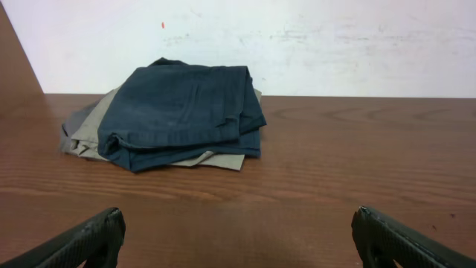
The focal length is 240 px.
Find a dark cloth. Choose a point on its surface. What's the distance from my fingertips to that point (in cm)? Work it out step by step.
Where the fingertips would meet: pixel (237, 219), depth ≈ 9.5 cm
Dark cloth: pixel (184, 112), depth ≈ 41.4 cm
Ahead = object depth − fingertip depth = 41.4 − 9.5 = 31.9 cm
Right of the fingertips ≈ -9.4 cm
Down from the fingertips ≈ -7.1 cm
Total distance = √(ahead² + right² + down²) = √(31.9² + (-9.4)² + (-7.1)²) = 34.0 cm
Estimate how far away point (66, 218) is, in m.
0.300
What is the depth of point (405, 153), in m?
0.407
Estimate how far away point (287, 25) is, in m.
0.534
